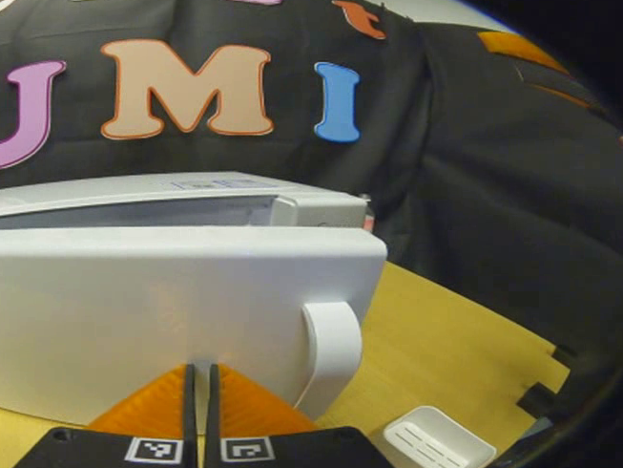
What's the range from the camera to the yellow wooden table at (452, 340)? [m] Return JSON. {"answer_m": 0.420}
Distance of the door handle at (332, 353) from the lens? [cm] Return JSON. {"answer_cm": 14.3}
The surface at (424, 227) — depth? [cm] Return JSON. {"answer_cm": 100.3}
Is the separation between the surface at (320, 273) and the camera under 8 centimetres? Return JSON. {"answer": false}
